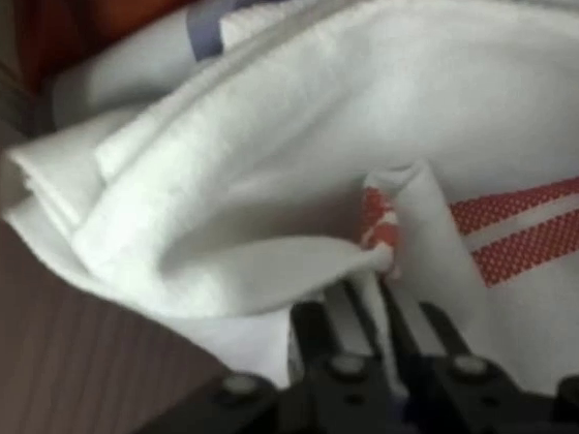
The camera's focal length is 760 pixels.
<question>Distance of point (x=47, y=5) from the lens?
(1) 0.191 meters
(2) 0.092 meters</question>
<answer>1</answer>
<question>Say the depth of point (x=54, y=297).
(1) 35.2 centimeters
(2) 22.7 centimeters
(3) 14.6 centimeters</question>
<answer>2</answer>
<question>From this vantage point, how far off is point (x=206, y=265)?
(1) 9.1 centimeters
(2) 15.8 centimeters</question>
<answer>2</answer>
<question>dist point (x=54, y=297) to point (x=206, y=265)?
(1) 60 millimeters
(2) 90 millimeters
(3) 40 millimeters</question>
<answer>2</answer>
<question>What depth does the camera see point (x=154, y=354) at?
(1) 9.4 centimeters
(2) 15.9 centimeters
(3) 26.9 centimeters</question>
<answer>3</answer>
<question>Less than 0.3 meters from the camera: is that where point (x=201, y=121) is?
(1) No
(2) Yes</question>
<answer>2</answer>
